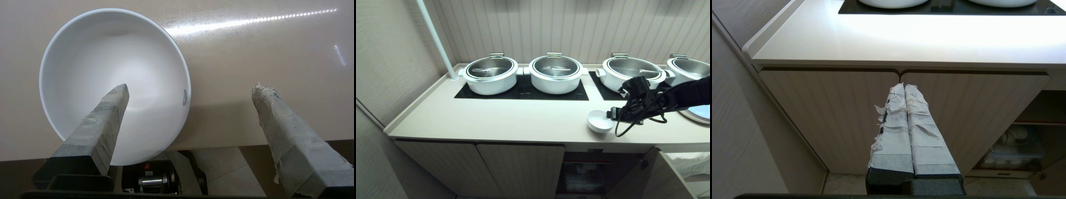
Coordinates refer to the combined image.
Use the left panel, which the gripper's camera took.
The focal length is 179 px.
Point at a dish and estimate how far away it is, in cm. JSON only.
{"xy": [110, 63], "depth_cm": 16.6}
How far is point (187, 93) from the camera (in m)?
0.130
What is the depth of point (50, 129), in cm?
20.7
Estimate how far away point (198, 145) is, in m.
0.197
